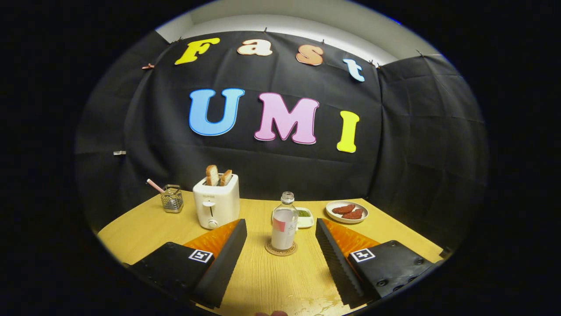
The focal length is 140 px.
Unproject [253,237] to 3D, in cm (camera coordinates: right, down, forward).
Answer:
(-9.2, 25.1, 37.1)

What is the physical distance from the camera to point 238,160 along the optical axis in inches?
27.85

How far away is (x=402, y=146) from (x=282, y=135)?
0.891 metres

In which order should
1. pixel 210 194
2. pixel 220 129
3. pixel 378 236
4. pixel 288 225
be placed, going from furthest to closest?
pixel 220 129 → pixel 378 236 → pixel 210 194 → pixel 288 225

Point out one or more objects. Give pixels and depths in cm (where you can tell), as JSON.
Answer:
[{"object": "white toaster", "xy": [217, 204], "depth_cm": 35.5}, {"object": "small white cup", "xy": [305, 217], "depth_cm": 51.9}, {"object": "wire-mesh holder", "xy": [172, 198]}, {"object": "round cork coaster", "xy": [280, 250], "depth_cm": 32.1}, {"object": "wooden table", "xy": [262, 281]}, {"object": "clear bottle", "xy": [284, 226]}]

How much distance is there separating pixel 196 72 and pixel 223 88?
9.96 inches

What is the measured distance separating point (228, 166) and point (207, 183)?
0.310 meters

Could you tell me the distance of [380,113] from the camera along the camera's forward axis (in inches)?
37.52

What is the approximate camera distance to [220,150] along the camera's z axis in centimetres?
67.3

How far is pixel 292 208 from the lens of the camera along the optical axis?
0.307 m

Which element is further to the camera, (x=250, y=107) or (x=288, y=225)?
(x=250, y=107)

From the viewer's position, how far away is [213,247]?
83 mm

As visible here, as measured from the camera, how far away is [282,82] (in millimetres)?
706

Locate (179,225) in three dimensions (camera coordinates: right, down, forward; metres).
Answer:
(-0.366, 0.246, 0.354)

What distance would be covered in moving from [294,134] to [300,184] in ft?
1.057

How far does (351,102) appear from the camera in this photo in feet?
2.792

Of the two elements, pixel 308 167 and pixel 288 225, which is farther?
pixel 308 167

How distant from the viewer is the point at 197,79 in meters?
0.561
